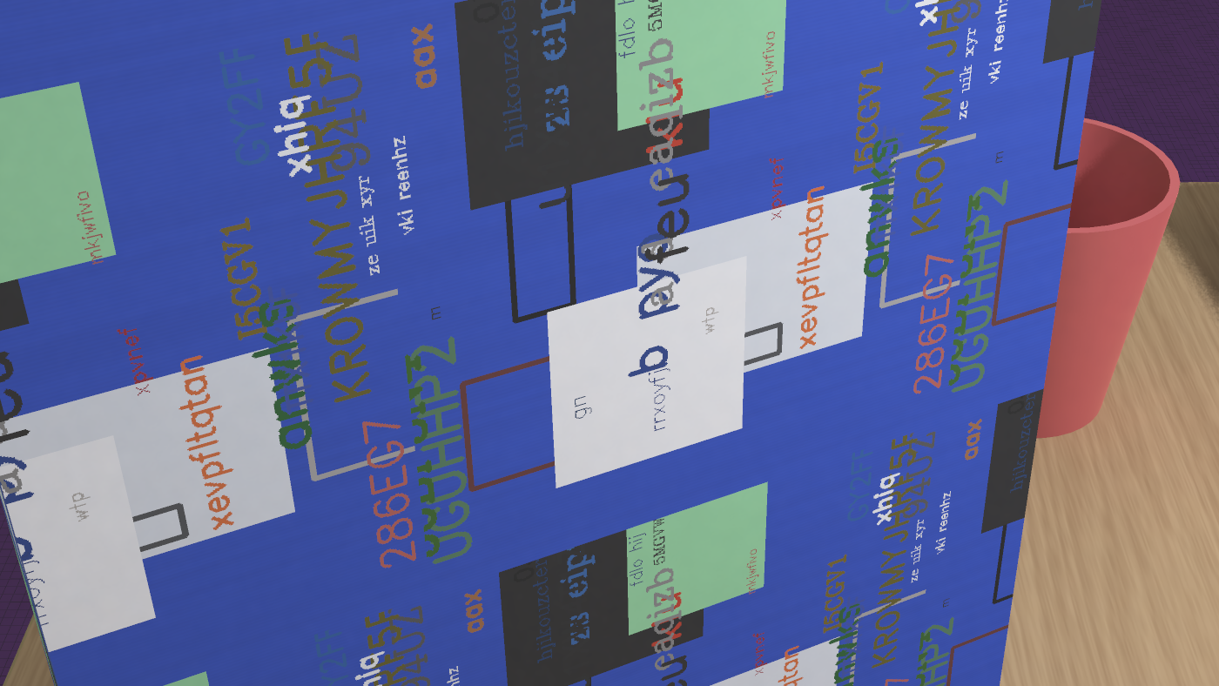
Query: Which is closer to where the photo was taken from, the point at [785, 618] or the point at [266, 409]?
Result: The point at [266, 409].
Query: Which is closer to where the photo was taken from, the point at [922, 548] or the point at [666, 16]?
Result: The point at [666, 16].
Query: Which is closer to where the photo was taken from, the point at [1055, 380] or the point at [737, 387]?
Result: The point at [737, 387].
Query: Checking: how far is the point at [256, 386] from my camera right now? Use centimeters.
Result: Approximately 25.6cm.
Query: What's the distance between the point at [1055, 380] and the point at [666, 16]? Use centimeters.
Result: Approximately 35.2cm.
